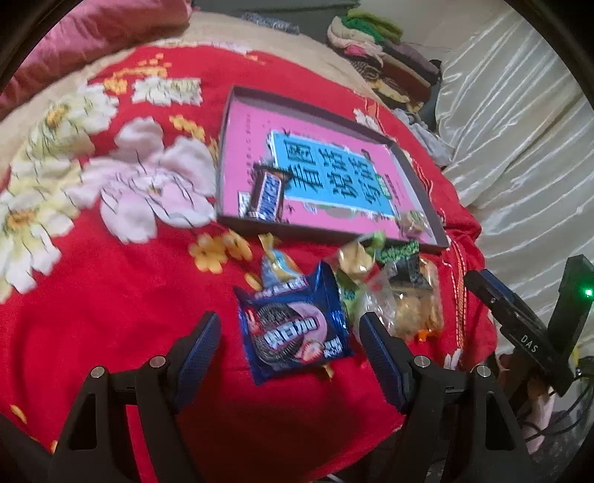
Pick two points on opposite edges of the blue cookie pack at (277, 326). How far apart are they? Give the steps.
Physical size ≈ 6.5 cm
Edge pixels: (242, 337), (341, 308)
Size in pixels = sqrt((341 - 242)^2 + (337 - 308)^2) = 103 px
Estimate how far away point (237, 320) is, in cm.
14.7
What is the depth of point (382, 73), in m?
1.187
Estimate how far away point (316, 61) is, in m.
0.638
